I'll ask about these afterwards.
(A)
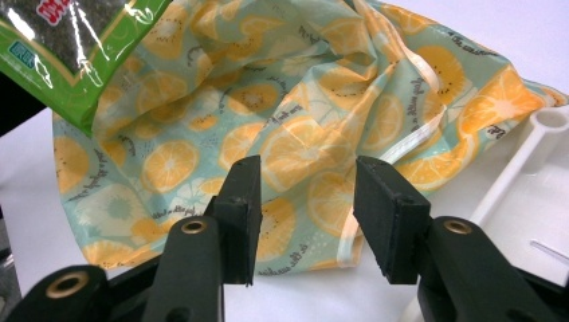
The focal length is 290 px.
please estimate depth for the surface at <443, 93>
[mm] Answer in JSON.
{"result_mm": 196}

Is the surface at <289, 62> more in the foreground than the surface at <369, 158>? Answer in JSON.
{"result": false}

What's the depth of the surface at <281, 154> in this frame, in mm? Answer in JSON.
{"result_mm": 145}

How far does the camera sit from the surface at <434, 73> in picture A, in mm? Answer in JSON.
{"result_mm": 184}

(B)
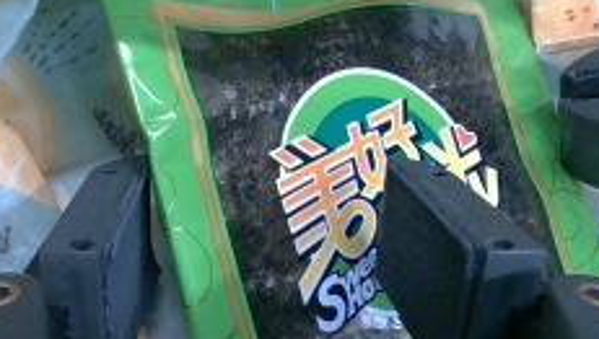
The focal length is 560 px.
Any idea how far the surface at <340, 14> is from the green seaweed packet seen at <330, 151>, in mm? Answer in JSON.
{"result_mm": 31}

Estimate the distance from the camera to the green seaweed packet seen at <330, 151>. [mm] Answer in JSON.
{"result_mm": 112}

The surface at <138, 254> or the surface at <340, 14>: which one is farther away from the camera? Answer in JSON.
{"result": "surface at <340, 14>"}

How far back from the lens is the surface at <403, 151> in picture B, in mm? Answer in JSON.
{"result_mm": 121}

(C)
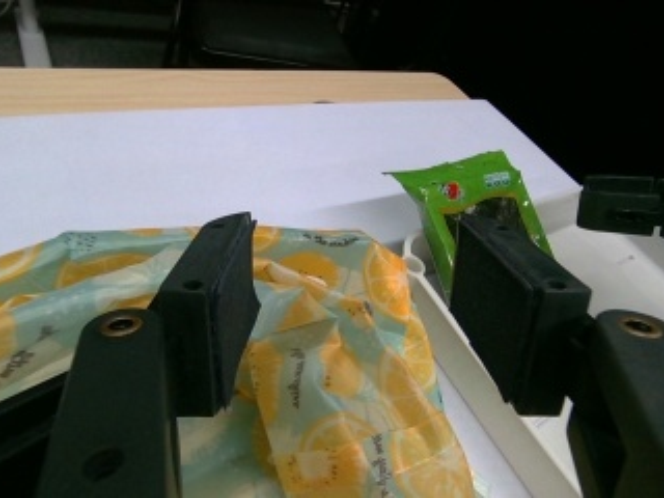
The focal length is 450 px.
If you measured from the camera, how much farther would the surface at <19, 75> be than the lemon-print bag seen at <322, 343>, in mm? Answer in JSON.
{"result_mm": 162}

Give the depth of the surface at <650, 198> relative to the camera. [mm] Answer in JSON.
{"result_mm": 256}

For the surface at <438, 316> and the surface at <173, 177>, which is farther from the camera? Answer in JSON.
{"result": "surface at <173, 177>"}

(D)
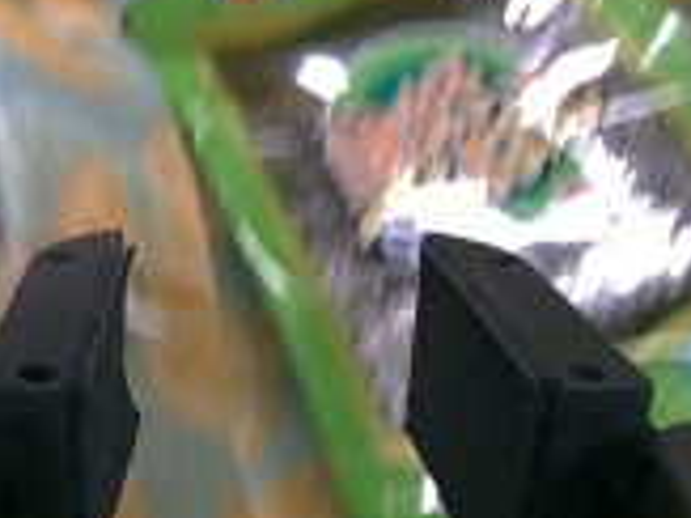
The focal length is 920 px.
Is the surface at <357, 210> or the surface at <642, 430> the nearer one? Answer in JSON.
{"result": "surface at <642, 430>"}

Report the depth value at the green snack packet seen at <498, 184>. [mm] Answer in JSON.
{"result_mm": 179}

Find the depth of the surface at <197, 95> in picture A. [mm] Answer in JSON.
{"result_mm": 286}

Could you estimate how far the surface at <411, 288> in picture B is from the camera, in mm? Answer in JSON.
{"result_mm": 88}

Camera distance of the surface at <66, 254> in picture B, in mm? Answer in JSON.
{"result_mm": 65}

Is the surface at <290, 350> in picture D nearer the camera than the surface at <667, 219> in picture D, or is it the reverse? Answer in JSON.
{"result": "surface at <290, 350> in picture D"}

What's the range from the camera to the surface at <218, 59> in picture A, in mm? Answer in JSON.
{"result_mm": 278}

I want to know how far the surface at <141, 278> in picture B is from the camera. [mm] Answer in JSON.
{"result_mm": 81}

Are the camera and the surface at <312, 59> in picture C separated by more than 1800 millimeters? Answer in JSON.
{"result": false}

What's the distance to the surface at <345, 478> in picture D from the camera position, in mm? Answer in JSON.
{"result_mm": 145}

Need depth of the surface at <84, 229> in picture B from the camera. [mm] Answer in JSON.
{"result_mm": 70}

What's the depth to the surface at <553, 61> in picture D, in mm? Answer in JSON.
{"result_mm": 195}

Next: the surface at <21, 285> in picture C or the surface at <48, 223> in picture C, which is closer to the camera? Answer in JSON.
{"result": "surface at <21, 285> in picture C"}

